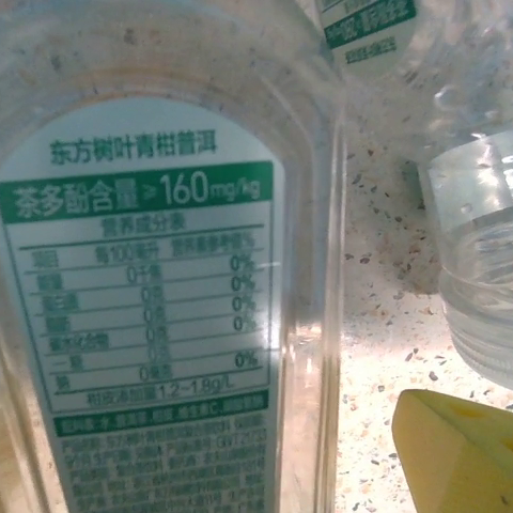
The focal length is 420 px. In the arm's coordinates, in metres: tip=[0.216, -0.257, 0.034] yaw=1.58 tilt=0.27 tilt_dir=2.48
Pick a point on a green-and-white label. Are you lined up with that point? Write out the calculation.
Green-and-white label: at (369, 32)
Spot straight below the gripper: (195, 358)
Error right in the image ≈ 0.042 m
Error up in the image ≈ 0.084 m
Image right, in the arm's axes = (cos(yaw), sin(yaw)) = (cos(1.58), sin(1.58)) = (-0.009, 1.000)
Image up, in the arm's axes = (-sin(yaw), cos(yaw)) = (-1.000, -0.009)
Move = error right * image right + error up * image up = 0.042 * (-0.009, 1.000) + 0.084 * (-1.000, -0.009) = (-0.084, 0.041) m
New position = tip + move = (0.216, -0.257) + (-0.084, 0.041) = (0.132, -0.216) m
Distance to move = sqrt((-0.084)^2 + 0.041^2) = 0.093 m
Lined up (within 0.02 m)? 0.093 >= 0.02, so no
